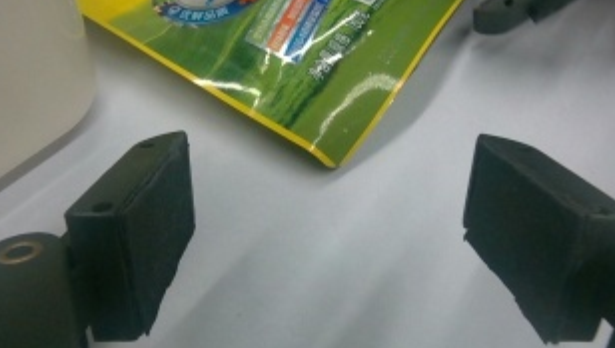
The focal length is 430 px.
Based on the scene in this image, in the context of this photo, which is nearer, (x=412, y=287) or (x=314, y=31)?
(x=412, y=287)

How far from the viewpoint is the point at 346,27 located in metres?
0.147

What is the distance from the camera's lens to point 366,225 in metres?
0.132

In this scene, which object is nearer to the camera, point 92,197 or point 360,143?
point 92,197

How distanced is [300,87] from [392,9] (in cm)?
4.6

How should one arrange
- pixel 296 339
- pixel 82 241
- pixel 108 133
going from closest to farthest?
pixel 82 241, pixel 296 339, pixel 108 133

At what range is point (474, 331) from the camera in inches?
4.62

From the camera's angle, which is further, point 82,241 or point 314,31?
point 314,31

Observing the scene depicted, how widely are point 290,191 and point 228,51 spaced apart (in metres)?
0.051

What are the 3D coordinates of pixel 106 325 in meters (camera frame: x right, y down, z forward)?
(-0.035, 0.026, 0.074)

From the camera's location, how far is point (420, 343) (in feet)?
0.374

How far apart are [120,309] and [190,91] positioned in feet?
0.313

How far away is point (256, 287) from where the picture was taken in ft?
0.384

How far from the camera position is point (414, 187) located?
14.2cm

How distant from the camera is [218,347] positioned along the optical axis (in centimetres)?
10.7

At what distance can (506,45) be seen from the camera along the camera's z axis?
188 millimetres

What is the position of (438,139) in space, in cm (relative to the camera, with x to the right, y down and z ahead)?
(4.6, -1.2, 15.4)

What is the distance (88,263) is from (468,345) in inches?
3.78

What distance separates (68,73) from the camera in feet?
0.377

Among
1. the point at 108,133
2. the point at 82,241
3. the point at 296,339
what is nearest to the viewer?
the point at 82,241

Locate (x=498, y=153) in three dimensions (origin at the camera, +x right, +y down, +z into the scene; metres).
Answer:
(0.040, -0.004, 0.091)

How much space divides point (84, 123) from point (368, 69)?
0.308ft
